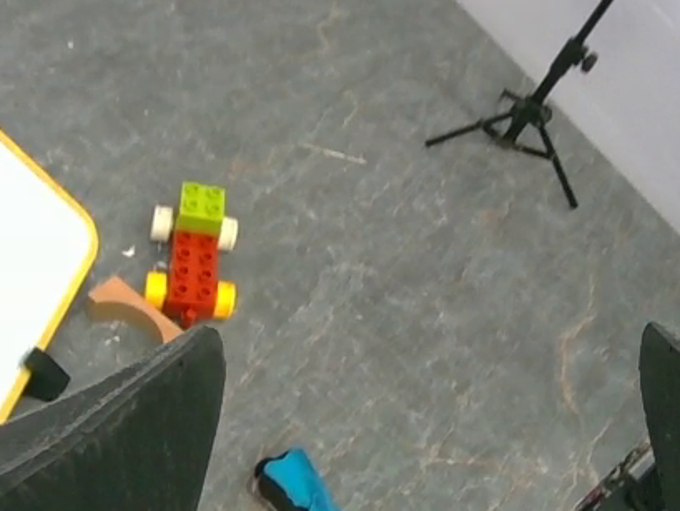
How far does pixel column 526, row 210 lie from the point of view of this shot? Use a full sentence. Pixel column 526, row 210 sits 0.76 m from the camera.
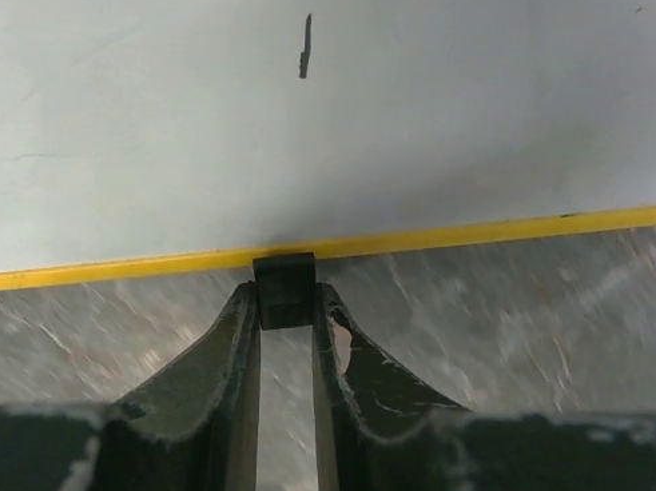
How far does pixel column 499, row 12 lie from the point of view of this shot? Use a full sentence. Pixel column 499, row 12 sits 0.14 m from the camera.
